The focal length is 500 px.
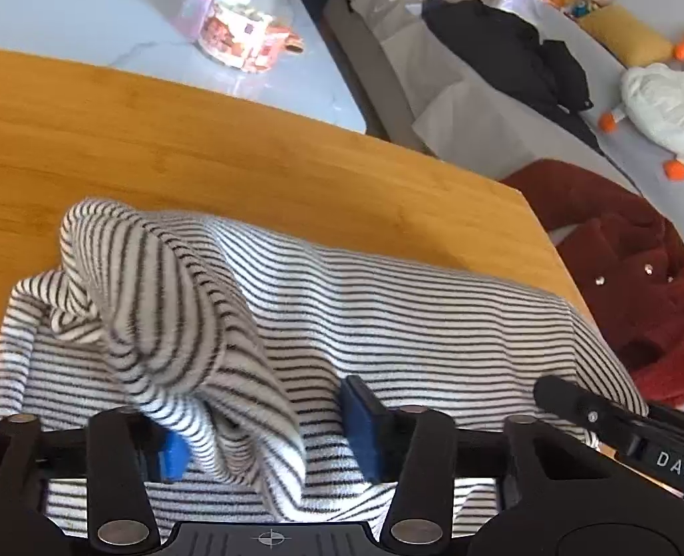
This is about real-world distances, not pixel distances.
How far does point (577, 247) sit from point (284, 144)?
66.0cm

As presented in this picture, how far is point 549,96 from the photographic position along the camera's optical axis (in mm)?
1270

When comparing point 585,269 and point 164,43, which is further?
point 585,269

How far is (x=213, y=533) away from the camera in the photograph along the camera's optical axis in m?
0.06

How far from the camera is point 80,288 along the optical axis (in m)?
0.15

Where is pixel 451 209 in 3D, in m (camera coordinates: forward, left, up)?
(0.401, -0.091, 0.055)

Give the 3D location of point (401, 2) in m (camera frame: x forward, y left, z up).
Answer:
(1.549, -0.237, 0.951)

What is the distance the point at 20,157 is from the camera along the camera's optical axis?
21.5 cm

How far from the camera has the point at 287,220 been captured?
0.29m

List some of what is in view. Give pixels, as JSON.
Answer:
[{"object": "striped garment", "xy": [401, 321]}]

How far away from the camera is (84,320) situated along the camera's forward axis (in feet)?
0.49

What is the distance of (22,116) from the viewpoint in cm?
23.3

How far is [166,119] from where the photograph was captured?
0.963 ft

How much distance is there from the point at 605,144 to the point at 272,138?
58.10 inches

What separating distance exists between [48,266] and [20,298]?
0.04 m

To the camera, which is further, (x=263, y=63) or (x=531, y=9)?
(x=531, y=9)

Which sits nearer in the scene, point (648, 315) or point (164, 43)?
point (164, 43)

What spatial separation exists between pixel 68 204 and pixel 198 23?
2.019 ft
